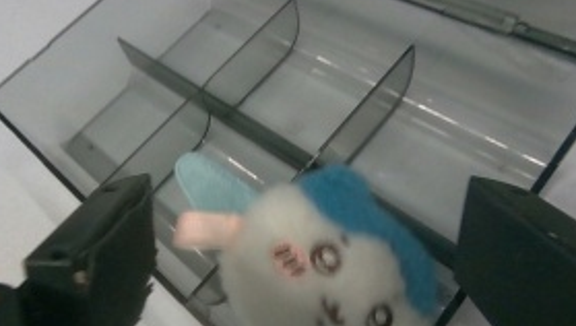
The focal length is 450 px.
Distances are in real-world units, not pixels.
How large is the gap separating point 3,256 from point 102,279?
0.15 m

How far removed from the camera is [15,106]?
0.18 metres

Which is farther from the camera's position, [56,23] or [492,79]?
[56,23]

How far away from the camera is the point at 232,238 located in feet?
0.40

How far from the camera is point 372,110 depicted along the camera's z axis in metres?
0.17

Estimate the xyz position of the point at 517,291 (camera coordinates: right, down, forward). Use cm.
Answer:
(3.9, 2.2, 7.8)

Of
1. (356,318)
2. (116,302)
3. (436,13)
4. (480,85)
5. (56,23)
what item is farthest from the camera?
(56,23)

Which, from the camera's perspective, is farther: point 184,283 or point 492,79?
point 492,79

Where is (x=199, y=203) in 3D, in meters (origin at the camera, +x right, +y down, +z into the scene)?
(-0.027, 0.012, 0.134)

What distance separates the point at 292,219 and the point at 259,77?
0.10m

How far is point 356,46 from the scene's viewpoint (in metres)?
0.21

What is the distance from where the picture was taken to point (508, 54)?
0.626ft

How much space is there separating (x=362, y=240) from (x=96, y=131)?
150 millimetres

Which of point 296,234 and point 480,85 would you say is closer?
point 296,234

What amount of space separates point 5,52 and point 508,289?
0.29 m

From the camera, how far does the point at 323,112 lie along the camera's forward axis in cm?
19.2

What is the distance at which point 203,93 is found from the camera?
0.583 ft

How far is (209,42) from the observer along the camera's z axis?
9.06 inches

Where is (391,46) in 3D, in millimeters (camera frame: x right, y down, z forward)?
(46, -52, 205)

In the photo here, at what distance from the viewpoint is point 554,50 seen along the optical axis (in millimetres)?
136

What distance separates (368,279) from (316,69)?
116 millimetres

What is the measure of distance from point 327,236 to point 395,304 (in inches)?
0.98

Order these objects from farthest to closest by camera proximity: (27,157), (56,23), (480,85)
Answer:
(56,23), (27,157), (480,85)
